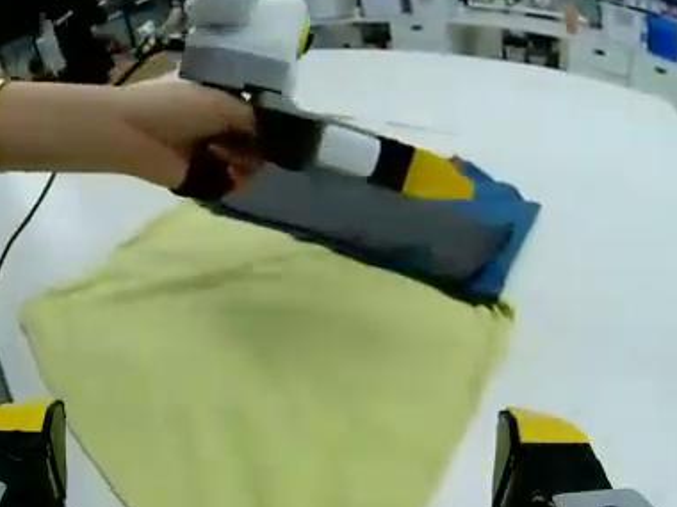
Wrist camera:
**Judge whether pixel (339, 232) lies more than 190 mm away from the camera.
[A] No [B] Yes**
B

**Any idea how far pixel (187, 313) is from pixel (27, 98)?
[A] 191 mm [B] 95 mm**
A

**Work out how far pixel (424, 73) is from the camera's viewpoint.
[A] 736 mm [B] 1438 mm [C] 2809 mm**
A

